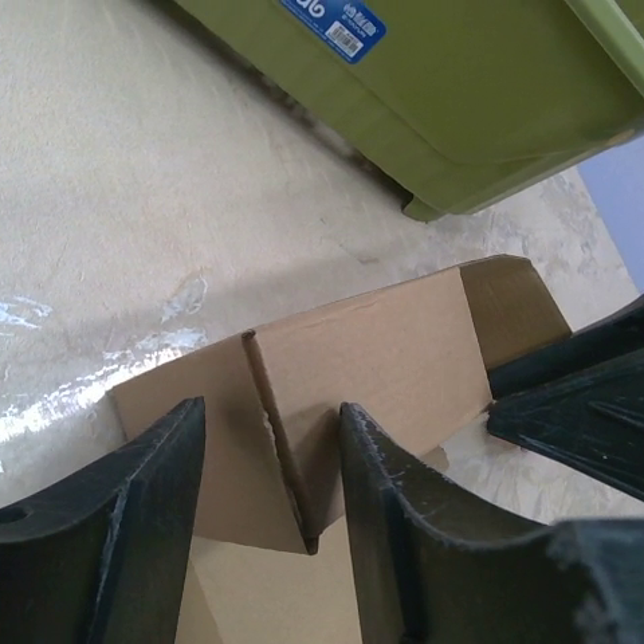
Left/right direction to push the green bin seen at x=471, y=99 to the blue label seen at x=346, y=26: left.
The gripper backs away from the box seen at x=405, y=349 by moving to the left.
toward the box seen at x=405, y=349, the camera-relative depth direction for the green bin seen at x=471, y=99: closer
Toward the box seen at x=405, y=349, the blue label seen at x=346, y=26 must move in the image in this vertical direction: down.
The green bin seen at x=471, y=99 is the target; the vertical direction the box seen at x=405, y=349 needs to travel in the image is up.
